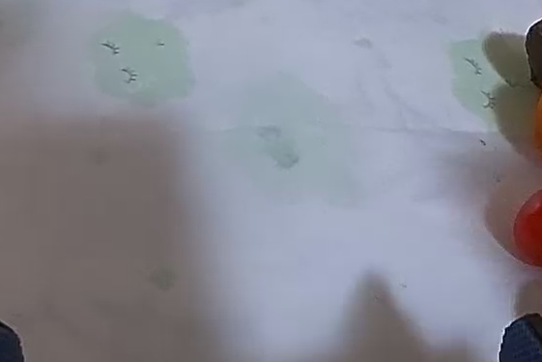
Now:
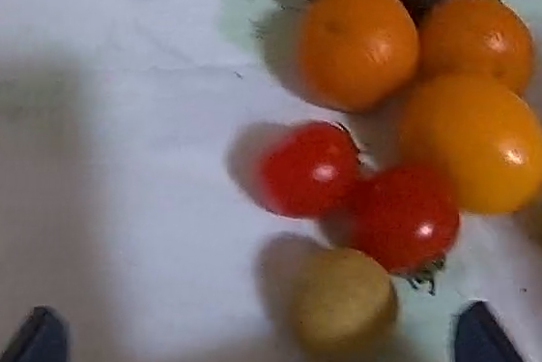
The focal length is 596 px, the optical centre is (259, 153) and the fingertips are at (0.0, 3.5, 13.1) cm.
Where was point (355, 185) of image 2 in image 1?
out of view
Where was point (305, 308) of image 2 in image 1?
out of view
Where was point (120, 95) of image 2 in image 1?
[378, 150]
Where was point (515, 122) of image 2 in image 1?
out of view
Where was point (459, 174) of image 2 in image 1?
out of view
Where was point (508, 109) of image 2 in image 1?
out of view
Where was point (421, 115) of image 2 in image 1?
out of view
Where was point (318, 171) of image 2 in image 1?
out of view
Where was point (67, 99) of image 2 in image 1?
[330, 149]
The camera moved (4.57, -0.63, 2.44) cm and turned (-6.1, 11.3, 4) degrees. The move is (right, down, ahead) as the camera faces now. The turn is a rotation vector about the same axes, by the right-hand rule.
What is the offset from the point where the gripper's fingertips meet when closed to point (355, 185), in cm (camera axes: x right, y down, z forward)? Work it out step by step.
Same point in image 1: out of view, so can't triangulate
Depth: about 15.4 cm
Right of the camera = (x - centre x) * depth / focal length = (355 - 259) * 15.4 / 596 = 2.5 cm
Down from the camera = (y - centre y) * depth / focal length = (185 - 153) * 15.4 / 596 = 0.8 cm
Offset = (right, down, depth) - fingertips = (2.5, 0.8, 15.4) - (0.0, 3.5, 13.1) = (2.5, -2.7, 2.3) cm
Between the fingers? no
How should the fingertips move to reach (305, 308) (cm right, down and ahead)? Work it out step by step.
Same point in image 1: out of view, so can't triangulate
Depth: about 13.0 cm
Right of the camera = (x - centre x) * depth / focal length = (305 - 259) * 13.0 / 596 = 1.0 cm
Down from the camera = (y - centre y) * depth / focal length = (308 - 153) * 13.0 / 596 = 3.4 cm
Offset = (right, down, depth) - fingertips = (1.0, 3.4, 13.0) - (0.0, 3.5, 13.1) = (1.0, -0.1, -0.1) cm
Between the fingers? yes
